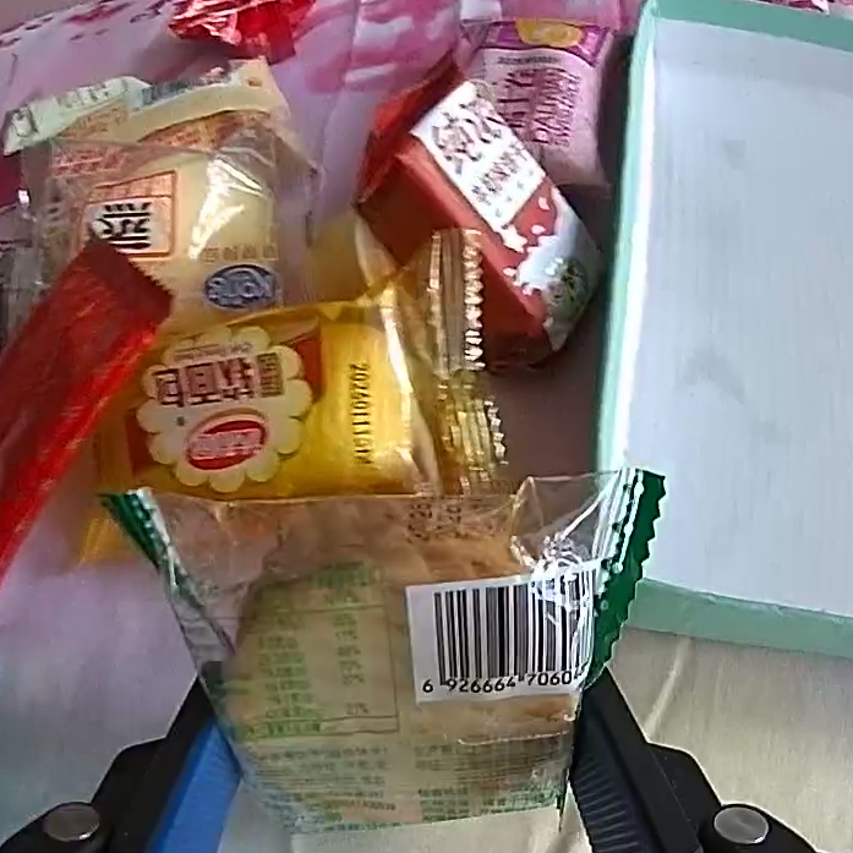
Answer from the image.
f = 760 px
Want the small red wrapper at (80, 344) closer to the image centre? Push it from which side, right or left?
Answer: left
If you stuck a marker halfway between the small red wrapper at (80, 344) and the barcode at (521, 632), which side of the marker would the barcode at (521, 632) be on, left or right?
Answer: right
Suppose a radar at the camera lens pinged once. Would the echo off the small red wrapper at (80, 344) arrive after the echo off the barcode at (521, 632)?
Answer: yes
